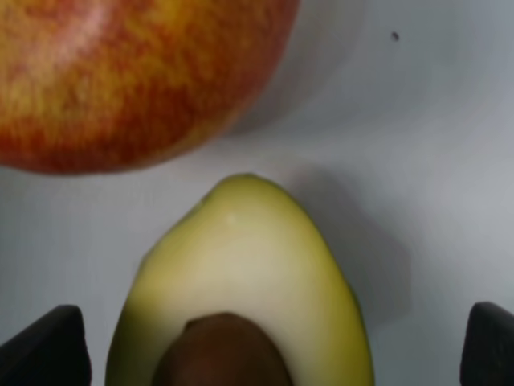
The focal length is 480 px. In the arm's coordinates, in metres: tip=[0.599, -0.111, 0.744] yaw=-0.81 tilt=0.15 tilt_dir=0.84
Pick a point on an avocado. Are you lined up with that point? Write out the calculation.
Avocado: pixel (242, 274)
Spot straight below the gripper: (274, 320)
Error right in the image ≈ -0.007 m
Error up in the image ≈ 0.013 m
Image right, in the arm's axes = (cos(yaw), sin(yaw)) = (cos(-0.81), sin(-0.81)) = (0.689, -0.724)
Image up, in the arm's axes = (-sin(yaw), cos(yaw)) = (0.724, 0.689)
Move = error right · image right + error up · image up = -0.007 · (0.689, -0.724) + 0.013 · (0.724, 0.689) = (0.005, 0.014) m
Goal = tip + move = (0.599, -0.111) + (0.005, 0.014) = (0.604, -0.097) m
Distance to move = √(0.005² + 0.014²) = 0.015 m
Lined up (within 0.02 m)? 0.015 < 0.02, so yes
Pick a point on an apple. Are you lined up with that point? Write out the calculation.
Apple: pixel (121, 72)
Spot straight below the gripper: (274, 320)
Error right in the image ≈ -0.023 m
Error up in the image ≈ 0.059 m
Image right, in the arm's axes = (cos(yaw), sin(yaw)) = (cos(-0.81), sin(-0.81)) = (0.689, -0.724)
Image up, in the arm's axes = (-sin(yaw), cos(yaw)) = (0.724, 0.689)
Move = error right · image right + error up · image up = -0.023 · (0.689, -0.724) + 0.059 · (0.724, 0.689) = (0.027, 0.057) m
Goal = tip + move = (0.599, -0.111) + (0.027, 0.057) = (0.626, -0.054) m
Distance to move = √(0.027² + 0.057²) = 0.063 m
Lined up (within 0.02 m)? 0.063 ≥ 0.02, so no
